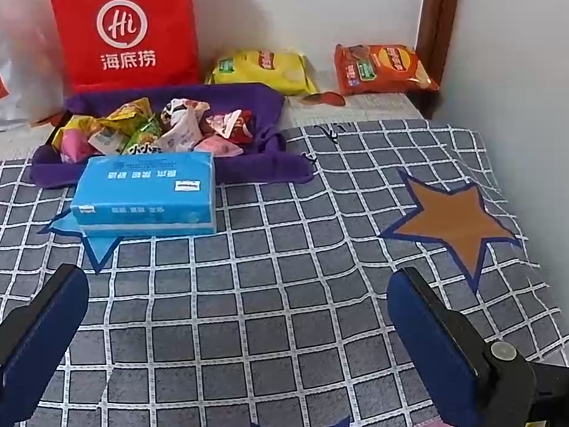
Checking the red crisp bag at pixel <365, 67> against the blue pack at pixel <150, 192>, the farther from the camera turns out to be the red crisp bag.
The width of the blue pack at pixel <150, 192> is 9.4 cm.
